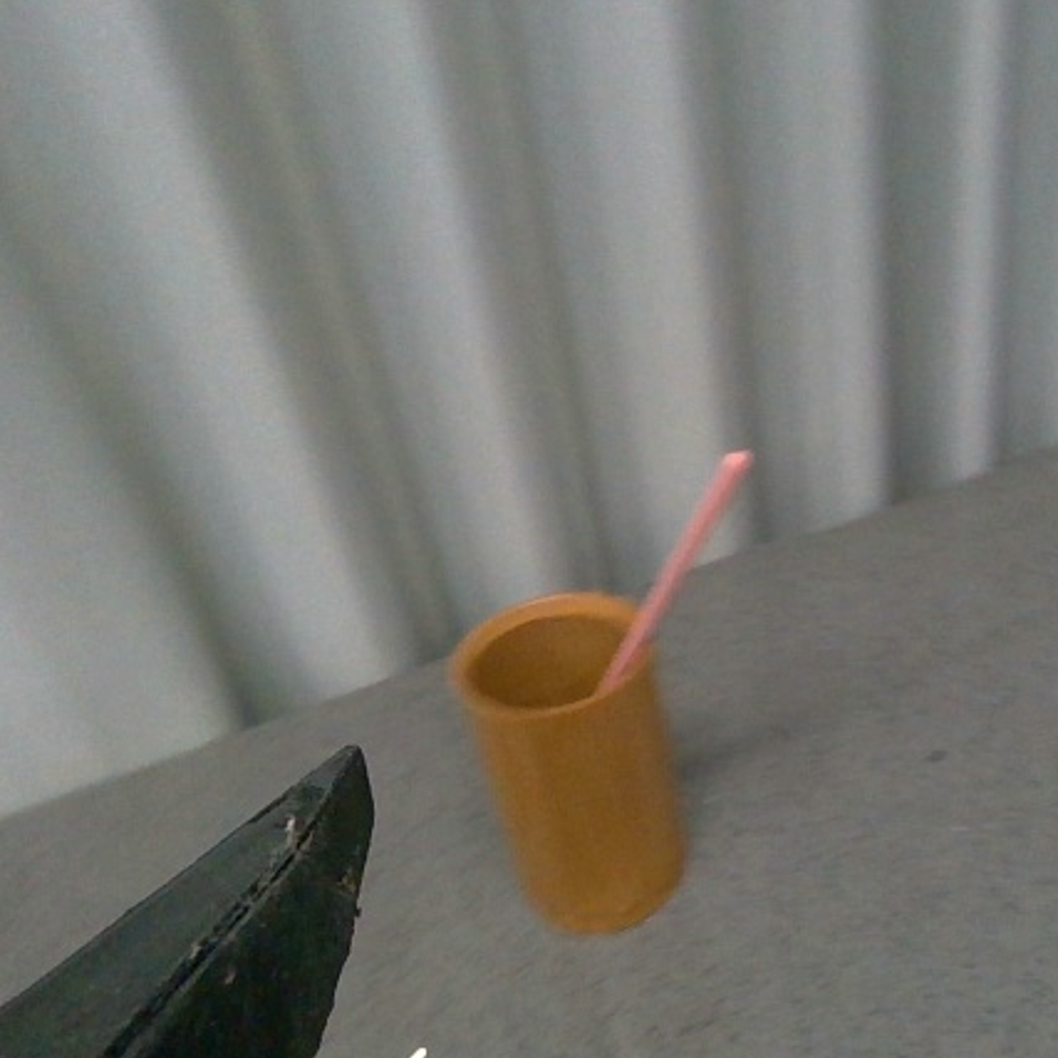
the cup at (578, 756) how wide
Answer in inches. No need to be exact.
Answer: That'd be about 3 inches.
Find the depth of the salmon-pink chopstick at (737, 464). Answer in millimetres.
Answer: I'd estimate 349 millimetres.
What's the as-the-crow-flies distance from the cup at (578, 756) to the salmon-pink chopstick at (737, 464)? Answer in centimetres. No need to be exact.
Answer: Estimated: 13 centimetres.
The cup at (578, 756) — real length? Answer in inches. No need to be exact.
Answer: Probably 6 inches.
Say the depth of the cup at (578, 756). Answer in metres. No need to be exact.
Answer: It's 0.38 metres away.
